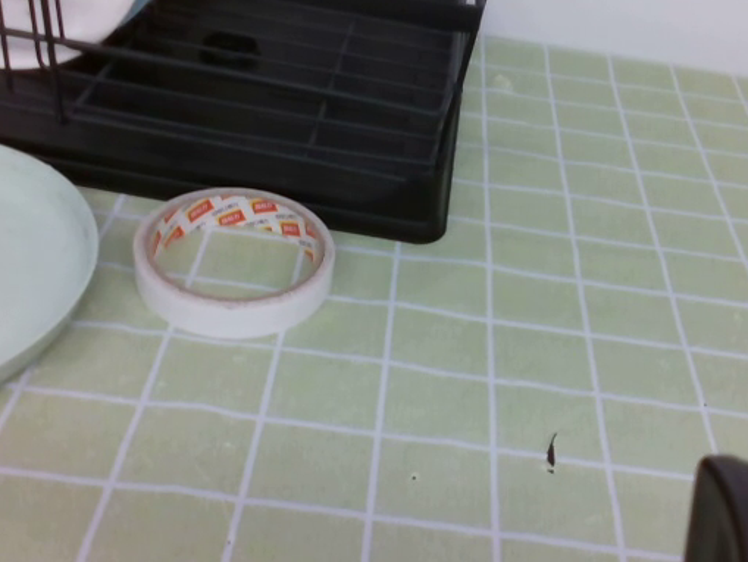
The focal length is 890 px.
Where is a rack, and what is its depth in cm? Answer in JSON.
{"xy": [247, 86], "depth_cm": 49.7}
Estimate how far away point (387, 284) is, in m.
0.41
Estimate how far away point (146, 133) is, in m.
0.44
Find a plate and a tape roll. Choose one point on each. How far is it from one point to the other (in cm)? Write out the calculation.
Plate: at (18, 253), depth: about 39.0 cm
Tape roll: at (210, 317), depth: about 36.7 cm
Offset in the image plane: about 9.2 cm
Depth offset = 39.0 - 36.7 = 2.3 cm
Distance = sqrt(offset in the image plane^2 + depth offset^2) = sqrt(9.2^2 + 2.3^2) = 9.5 cm
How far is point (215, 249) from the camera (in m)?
0.42
